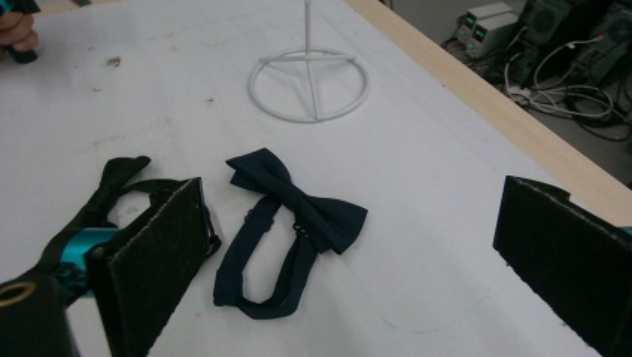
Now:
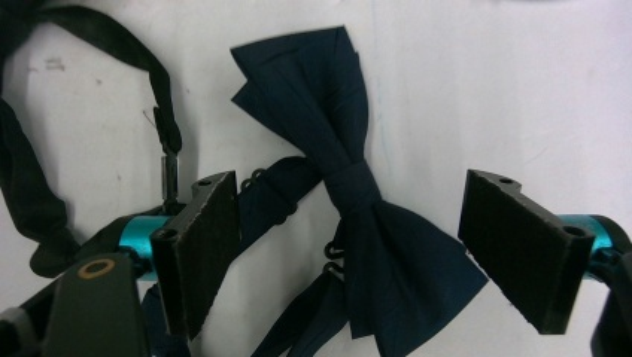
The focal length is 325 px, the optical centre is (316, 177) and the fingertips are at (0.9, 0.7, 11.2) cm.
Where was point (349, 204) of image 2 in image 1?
[295, 203]
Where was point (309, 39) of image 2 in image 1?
[253, 154]
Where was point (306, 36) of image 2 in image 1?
[252, 153]
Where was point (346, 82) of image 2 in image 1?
[273, 163]
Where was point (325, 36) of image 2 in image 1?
[258, 151]
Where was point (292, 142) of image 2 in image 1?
[261, 191]
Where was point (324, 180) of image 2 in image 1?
[282, 202]
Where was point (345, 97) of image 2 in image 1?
[275, 167]
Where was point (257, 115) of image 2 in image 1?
[242, 185]
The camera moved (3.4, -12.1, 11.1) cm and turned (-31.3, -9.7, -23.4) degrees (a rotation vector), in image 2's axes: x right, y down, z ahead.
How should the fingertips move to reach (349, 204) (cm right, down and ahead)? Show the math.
Match in image 1: (295, 203)
Lens distortion: small
With the camera's turn undone = (295, 203) rotated by (31.3, 9.7, 23.4) degrees = (381, 18)
Shift in y = 18 - 204 = -186 px
Pixels from centre = 18 - 177 = -159 px
Depth = (focal length * move down - pixels from centre * move ahead) / shift = (325 * (-12.1) - (-159) * 11.1) / (-186) = (-3932.5 - (-1764.9)) / (-186) = -2167.6 / (-186) = 11.7 cm
Right of the camera = (x - centre x) * depth / focal length = (349 - 316) * 11.7 / 325 = 1.2 cm
Down from the camera = (y - centre y) * depth / focal length = (204 - 177) * 11.7 / 325 = 1.0 cm
From the fingertips = (right, down, depth) - fingertips = (1.2, 1.0, 11.7) - (0.9, 0.7, 11.2) = (0.3, 0.3, 0.5) cm
If I closed now, would that point be between the fingertips? yes
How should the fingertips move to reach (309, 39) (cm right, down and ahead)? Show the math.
Match in image 1: (253, 154)
Lens distortion: small
With the camera's turn undone = (253, 154) rotated by (31.3, 9.7, 23.4) degrees = (360, -65)
Shift in y = -65 - 39 = -104 px
Pixels from centre = -65 - 177 = -242 px
Depth = (focal length * move down - pixels from centre * move ahead) / shift = (325 * (-12.1) - (-242) * 11.1) / (-104) = (-3932.5 - (-2686.2)) / (-104) = -1246.3 / (-104) = 12.0 cm
Right of the camera = (x - centre x) * depth / focal length = (309 - 316) * 12.0 / 325 = -0.3 cm
Down from the camera = (y - centre y) * depth / focal length = (39 - 177) * 12.0 / 325 = -5.1 cm
From the fingertips = (right, down, depth) - fingertips = (-0.3, -5.1, 12.0) - (0.9, 0.7, 11.2) = (-1.2, -5.8, 0.8) cm
If I closed now, would that point be between the fingertips? no
